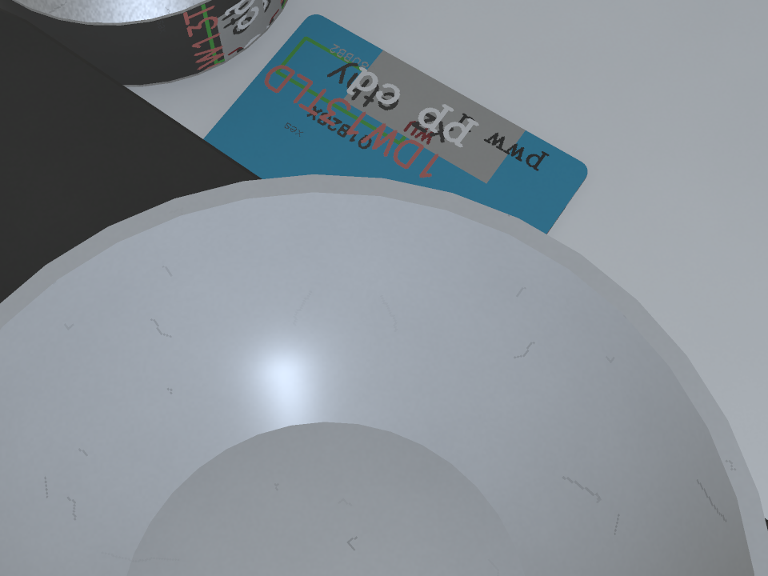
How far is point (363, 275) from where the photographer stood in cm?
18.7

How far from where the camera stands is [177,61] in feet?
0.99

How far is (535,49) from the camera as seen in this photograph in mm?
319

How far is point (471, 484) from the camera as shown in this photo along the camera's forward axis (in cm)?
19.2

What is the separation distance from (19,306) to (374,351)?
0.06m

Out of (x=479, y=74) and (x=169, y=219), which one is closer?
(x=169, y=219)

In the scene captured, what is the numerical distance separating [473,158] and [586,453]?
13.6 centimetres

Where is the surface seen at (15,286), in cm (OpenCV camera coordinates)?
(-6.4, 0.0, 21.0)

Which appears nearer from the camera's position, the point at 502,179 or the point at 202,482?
the point at 202,482

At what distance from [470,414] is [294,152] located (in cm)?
13.2

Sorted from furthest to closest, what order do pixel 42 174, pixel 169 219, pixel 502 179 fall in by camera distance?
pixel 502 179 → pixel 42 174 → pixel 169 219

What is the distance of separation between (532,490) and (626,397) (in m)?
0.02

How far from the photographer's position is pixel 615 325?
17.1 centimetres

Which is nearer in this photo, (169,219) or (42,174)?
(169,219)

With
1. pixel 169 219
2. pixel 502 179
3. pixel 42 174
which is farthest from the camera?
pixel 502 179

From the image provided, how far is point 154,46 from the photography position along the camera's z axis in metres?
0.29

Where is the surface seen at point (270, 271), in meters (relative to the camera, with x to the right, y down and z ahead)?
(-0.018, -0.003, 0.186)

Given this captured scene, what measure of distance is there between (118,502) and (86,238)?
0.05m

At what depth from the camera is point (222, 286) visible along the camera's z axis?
186 mm

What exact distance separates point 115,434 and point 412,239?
0.06m

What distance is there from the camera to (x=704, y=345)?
11.22 inches

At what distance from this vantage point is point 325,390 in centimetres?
19.5

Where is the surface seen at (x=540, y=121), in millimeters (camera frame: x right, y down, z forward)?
(40, -43, 310)
